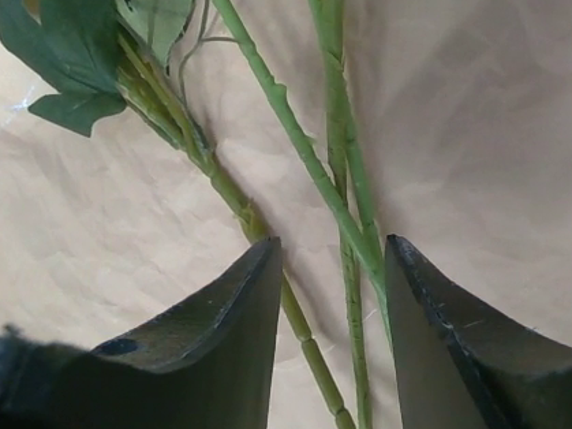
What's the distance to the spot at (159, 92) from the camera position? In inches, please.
7.4 inches
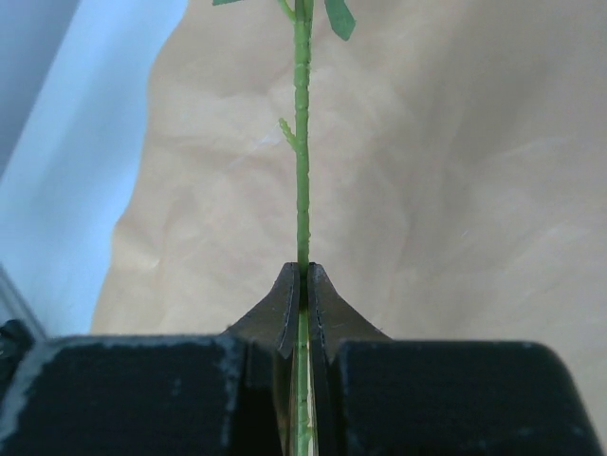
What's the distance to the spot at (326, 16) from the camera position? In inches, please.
10.5 inches
